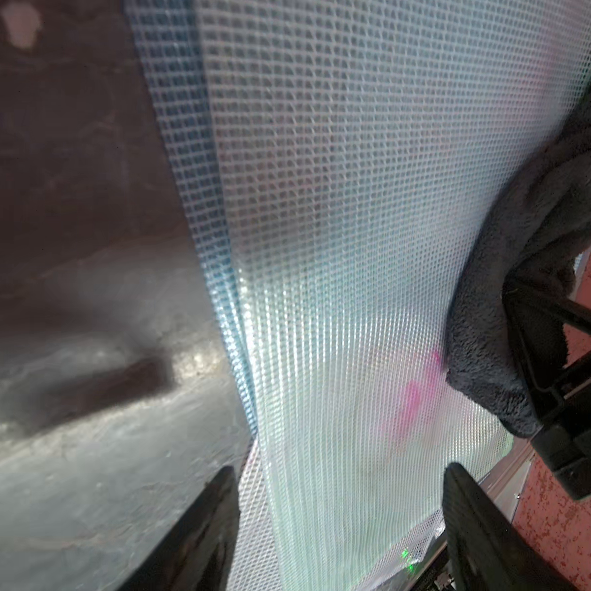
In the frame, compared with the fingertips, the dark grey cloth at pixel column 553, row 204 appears higher.
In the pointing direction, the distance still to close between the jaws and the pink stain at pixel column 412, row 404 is 3.8 inches.
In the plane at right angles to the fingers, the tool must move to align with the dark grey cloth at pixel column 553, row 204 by 5.0 inches to the right and 1.7 inches up.
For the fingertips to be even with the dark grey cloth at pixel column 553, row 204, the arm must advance 5.4 inches.
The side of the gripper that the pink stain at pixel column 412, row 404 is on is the right.
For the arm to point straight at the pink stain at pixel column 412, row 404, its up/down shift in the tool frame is 2.7 inches down.
